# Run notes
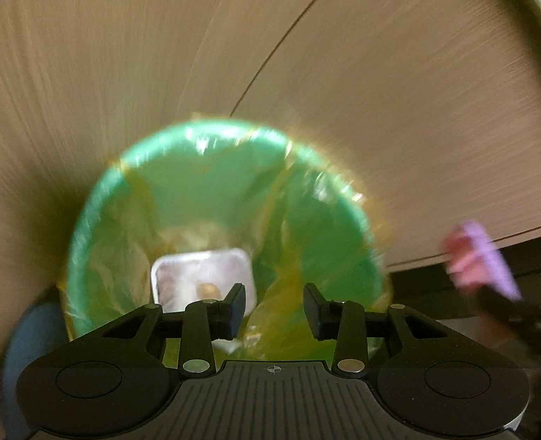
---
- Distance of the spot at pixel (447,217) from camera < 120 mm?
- nope
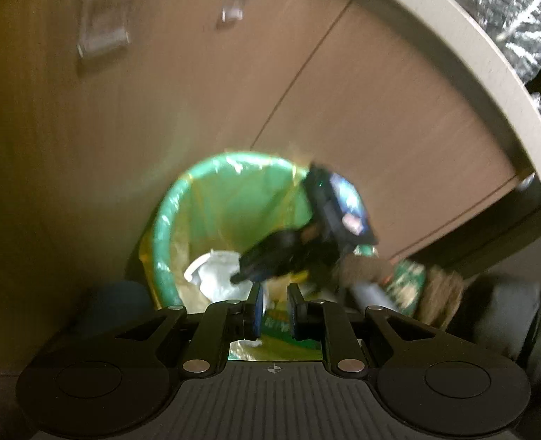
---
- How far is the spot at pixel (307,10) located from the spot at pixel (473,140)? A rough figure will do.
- roughly 281 mm
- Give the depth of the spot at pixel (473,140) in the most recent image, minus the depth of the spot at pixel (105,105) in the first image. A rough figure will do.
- 128 mm
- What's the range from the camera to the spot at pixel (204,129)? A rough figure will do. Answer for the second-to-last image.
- roughly 248 mm
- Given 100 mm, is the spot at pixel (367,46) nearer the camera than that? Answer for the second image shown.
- nope
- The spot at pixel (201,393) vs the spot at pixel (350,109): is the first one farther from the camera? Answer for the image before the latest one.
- nope
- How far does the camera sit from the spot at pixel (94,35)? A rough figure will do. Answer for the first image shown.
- roughly 87 mm
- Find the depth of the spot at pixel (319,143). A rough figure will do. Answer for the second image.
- roughly 386 mm
